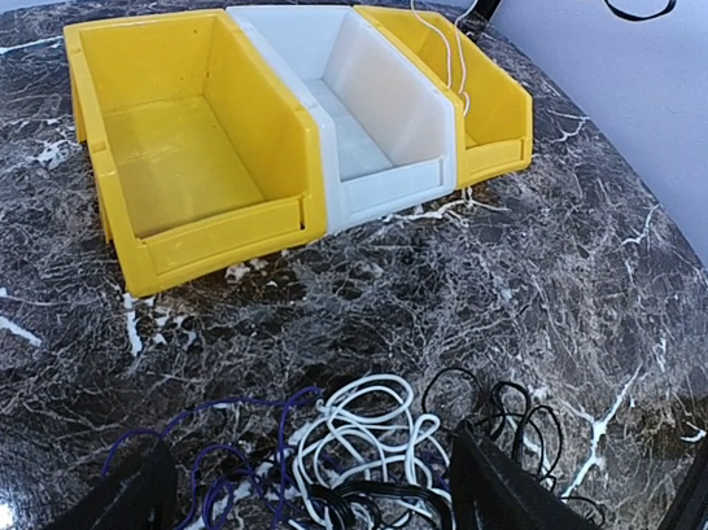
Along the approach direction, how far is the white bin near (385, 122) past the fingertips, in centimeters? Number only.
29.7

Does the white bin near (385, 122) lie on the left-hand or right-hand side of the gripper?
right

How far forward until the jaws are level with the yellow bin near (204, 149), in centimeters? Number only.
24.7

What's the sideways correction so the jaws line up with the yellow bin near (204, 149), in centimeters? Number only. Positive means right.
-7.6

